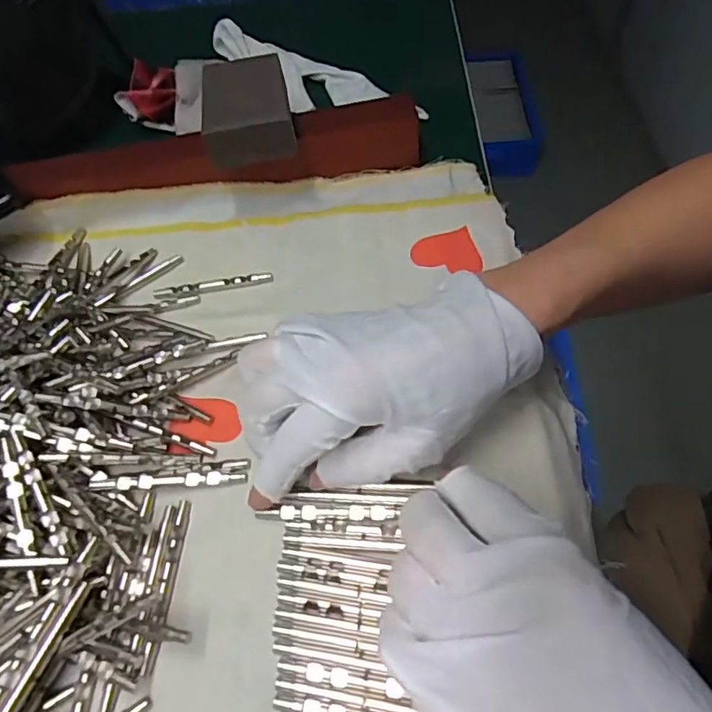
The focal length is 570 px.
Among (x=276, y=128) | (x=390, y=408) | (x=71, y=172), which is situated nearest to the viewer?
(x=390, y=408)

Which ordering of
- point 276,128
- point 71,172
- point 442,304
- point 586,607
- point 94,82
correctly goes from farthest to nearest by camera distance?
point 94,82
point 71,172
point 276,128
point 442,304
point 586,607

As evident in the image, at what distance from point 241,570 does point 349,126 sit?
0.818ft

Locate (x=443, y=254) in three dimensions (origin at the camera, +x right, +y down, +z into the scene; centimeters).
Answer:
(5.0, -5.9, 32.5)

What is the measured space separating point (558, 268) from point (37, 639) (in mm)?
260

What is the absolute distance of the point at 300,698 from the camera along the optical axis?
0.213 m

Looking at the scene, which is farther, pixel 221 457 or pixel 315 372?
pixel 221 457

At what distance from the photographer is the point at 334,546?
0.788 ft

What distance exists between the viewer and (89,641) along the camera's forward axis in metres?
0.215

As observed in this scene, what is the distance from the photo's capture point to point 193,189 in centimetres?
35.2

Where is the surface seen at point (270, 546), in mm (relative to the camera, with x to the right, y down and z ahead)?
(-37, 82, 244)

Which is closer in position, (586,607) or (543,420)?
(586,607)

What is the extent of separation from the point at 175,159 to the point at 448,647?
302mm

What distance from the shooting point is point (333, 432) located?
217 millimetres

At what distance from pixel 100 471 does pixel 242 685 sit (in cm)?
11.3

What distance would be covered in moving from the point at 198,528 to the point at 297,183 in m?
0.219

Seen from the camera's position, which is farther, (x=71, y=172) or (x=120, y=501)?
(x=71, y=172)

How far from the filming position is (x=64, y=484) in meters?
0.250

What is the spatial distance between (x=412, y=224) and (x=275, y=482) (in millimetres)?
182

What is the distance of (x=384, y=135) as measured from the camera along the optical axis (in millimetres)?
343

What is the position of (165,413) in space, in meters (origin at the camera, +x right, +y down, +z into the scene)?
(-0.094, 0.028, 0.278)

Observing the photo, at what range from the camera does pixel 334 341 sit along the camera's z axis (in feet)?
0.739

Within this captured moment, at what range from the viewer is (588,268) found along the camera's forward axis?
25.2cm
